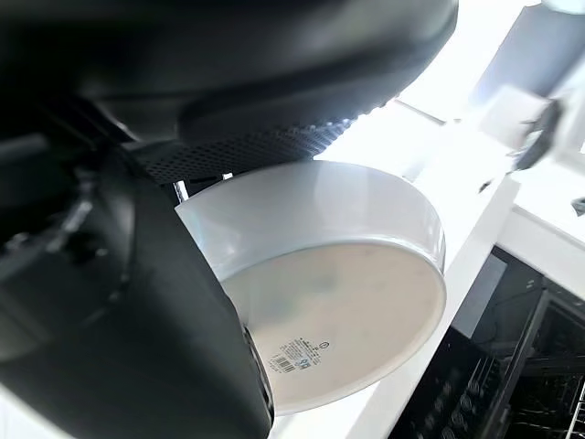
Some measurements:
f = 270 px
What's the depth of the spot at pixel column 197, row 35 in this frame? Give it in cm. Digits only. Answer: 4.4
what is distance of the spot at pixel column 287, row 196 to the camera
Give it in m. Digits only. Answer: 0.087
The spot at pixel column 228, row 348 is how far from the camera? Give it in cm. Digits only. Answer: 6.6
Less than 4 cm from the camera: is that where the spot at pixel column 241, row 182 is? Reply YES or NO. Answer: NO
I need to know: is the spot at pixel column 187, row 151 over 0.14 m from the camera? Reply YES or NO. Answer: NO
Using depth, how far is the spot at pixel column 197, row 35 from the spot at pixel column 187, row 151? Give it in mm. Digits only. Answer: 27
